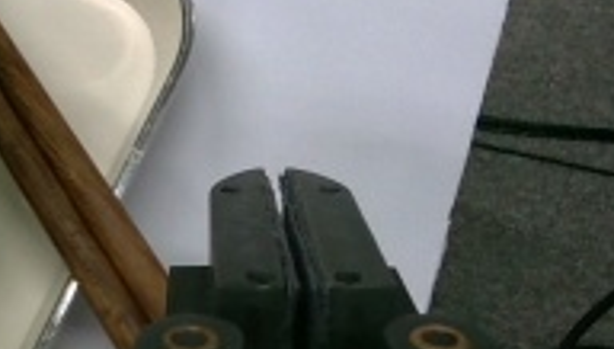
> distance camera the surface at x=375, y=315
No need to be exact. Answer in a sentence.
The surface at x=375, y=315 lies at roughly 8 cm from the camera.
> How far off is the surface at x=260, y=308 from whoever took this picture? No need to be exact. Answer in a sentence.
The surface at x=260, y=308 lies at roughly 8 cm from the camera.
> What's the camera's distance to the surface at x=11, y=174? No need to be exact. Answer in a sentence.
Looking through the camera, the surface at x=11, y=174 is about 14 cm away.
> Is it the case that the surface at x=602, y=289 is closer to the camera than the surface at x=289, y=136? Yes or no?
no
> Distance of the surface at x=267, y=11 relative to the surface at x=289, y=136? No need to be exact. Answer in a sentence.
Between the surface at x=289, y=136 and the surface at x=267, y=11, the distance is 3 cm.
